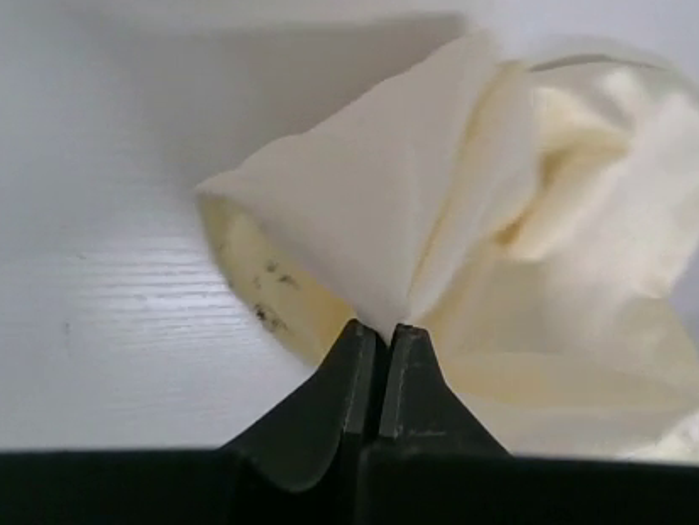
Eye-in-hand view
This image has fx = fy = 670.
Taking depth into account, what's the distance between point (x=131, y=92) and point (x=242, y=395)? Estimated: 0.149m.
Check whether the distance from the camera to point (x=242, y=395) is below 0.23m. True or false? False.
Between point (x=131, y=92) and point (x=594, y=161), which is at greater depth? It's point (x=594, y=161).
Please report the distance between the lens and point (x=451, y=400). Point (x=451, y=400) sits about 0.098m away.
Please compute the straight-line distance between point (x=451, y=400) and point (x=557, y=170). Approximately 0.269m.
